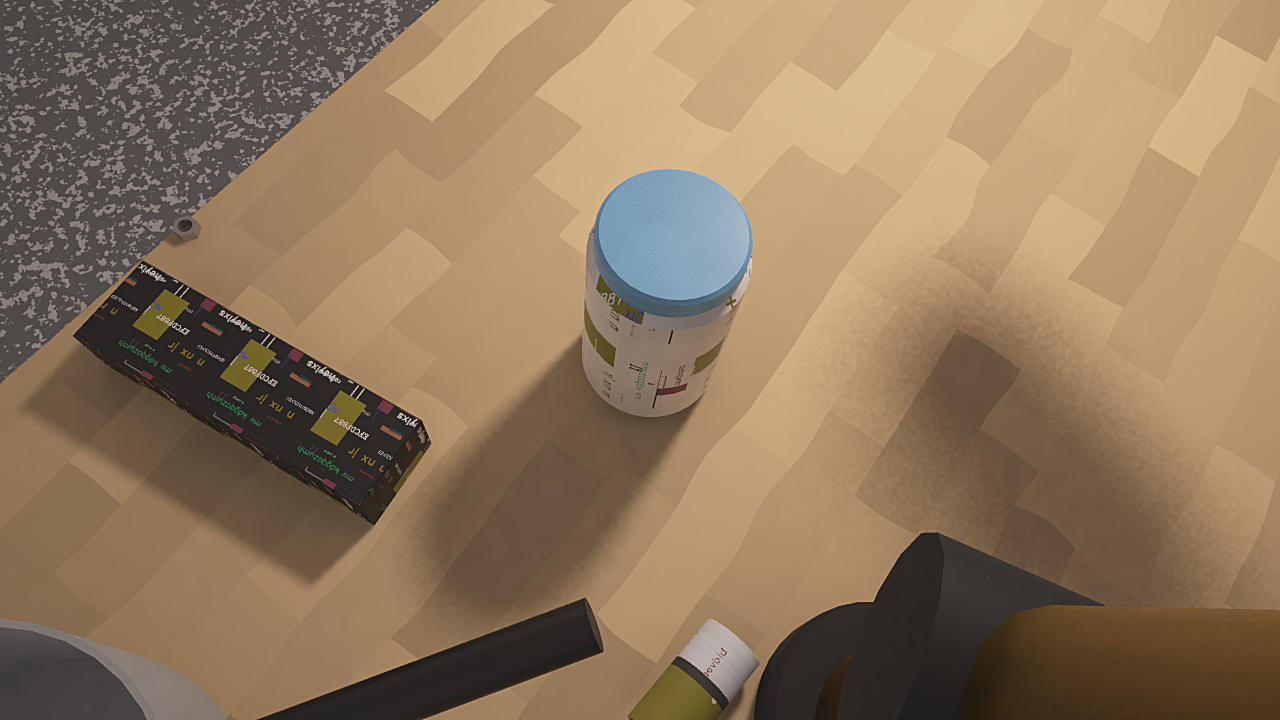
[request] How much depth separates the battery located at <699, 678> from the nut located at <183, 224>?
[reply] 10.9 cm.
[request] How much depth separates the jar located at <662, 289> from point <841, 502>?
[reply] 11.2 cm.
[request] How much depth separates point <691, 287> from point <783, 378>?
[reply] 13.8 cm.
[request] How much depth separates point <647, 30> from point <56, 191>?
[reply] 69.9 cm.
[request] How much depth separates point <823, 711> from point <298, 310>?
[reply] 11.2 cm.
[request] Depth reading at the box located at <257, 390>?
[reply] 46.4 cm.
